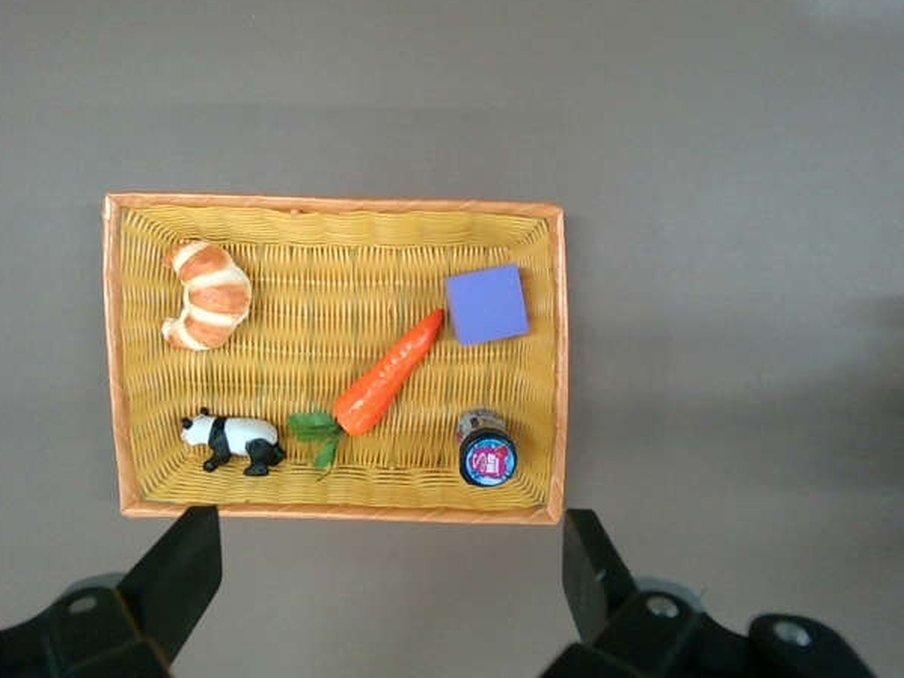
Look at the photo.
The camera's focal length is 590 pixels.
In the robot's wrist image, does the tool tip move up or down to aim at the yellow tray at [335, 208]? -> up
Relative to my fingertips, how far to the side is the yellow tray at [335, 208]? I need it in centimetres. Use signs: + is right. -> -6.9
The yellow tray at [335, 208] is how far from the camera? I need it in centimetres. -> 49.6
